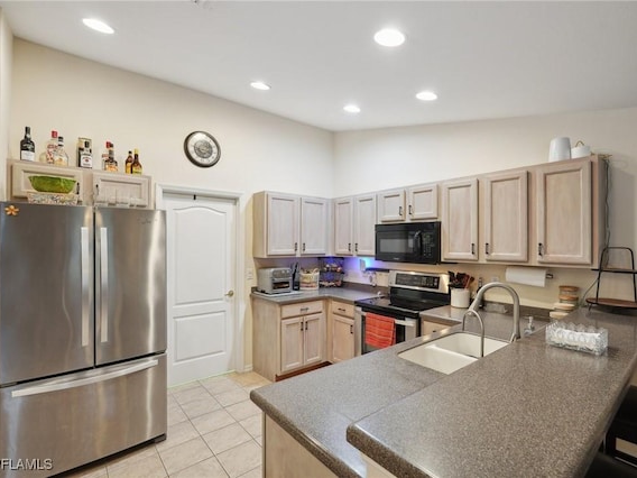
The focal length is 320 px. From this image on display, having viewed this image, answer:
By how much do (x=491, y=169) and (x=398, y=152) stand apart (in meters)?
1.18

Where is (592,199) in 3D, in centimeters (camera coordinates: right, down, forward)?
(198, -29, 220)

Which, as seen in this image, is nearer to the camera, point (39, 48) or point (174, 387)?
point (39, 48)

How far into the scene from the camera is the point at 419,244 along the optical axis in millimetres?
3222

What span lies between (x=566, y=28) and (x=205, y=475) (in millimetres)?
3441

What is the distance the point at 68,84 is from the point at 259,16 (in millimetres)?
1952

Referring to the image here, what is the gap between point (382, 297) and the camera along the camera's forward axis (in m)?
3.64

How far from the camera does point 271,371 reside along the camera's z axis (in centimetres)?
356

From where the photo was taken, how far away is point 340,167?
466 cm

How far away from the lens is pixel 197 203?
11.9 ft

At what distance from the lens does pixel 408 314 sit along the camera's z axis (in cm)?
290

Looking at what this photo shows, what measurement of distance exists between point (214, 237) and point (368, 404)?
9.66ft

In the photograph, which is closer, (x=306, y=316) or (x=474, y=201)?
(x=474, y=201)

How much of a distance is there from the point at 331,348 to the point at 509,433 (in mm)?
3147

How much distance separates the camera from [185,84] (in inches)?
132

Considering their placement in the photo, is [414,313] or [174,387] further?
[174,387]

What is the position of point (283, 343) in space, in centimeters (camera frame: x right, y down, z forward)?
(-37, 114, 348)

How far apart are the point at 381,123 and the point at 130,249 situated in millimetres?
2946

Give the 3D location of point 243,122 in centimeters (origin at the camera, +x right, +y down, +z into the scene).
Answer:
(-89, -139, 388)

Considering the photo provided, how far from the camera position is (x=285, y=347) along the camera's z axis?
3493mm

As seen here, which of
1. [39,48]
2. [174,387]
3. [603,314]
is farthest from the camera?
[174,387]

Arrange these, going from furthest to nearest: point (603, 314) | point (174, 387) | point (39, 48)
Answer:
1. point (174, 387)
2. point (39, 48)
3. point (603, 314)

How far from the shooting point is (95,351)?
229 centimetres
